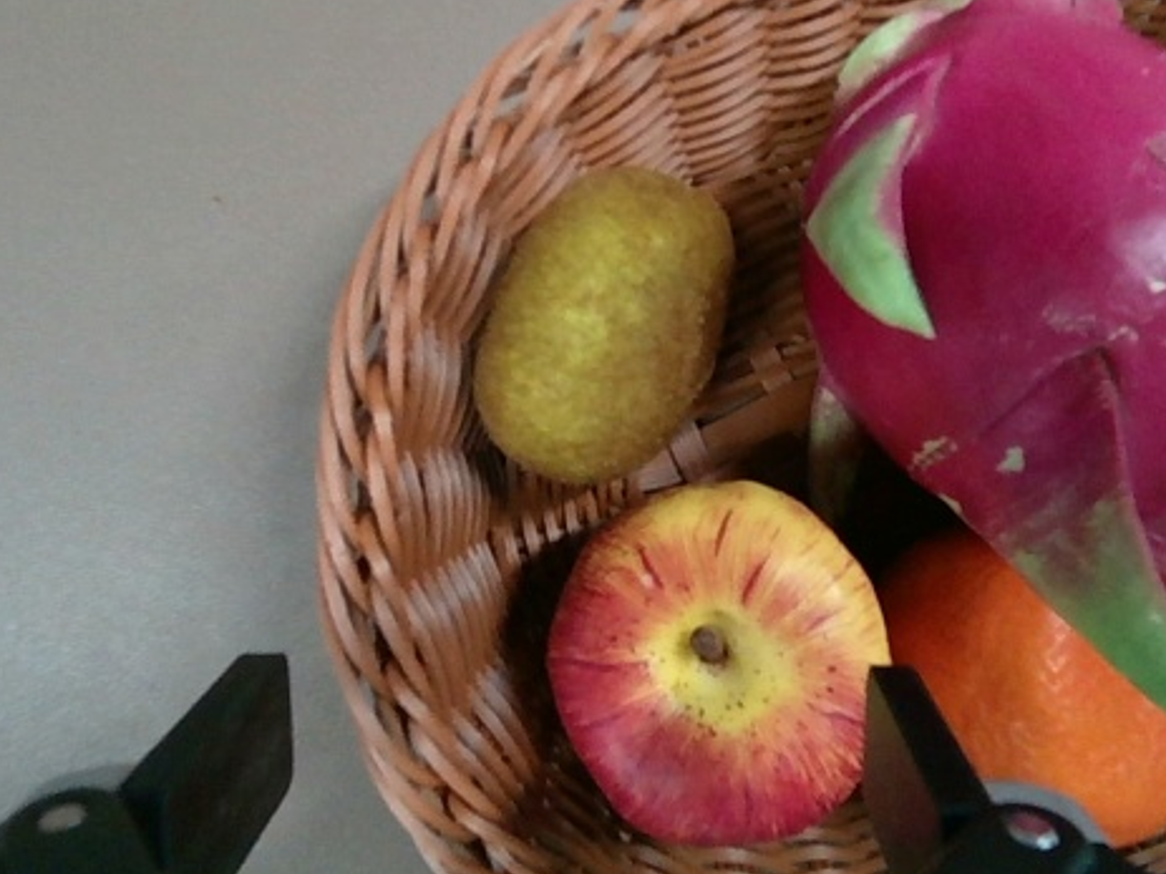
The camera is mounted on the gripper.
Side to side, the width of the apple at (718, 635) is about 6 cm.
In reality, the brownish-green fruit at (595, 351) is 5 cm wide.
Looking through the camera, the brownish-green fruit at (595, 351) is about 19 cm away.
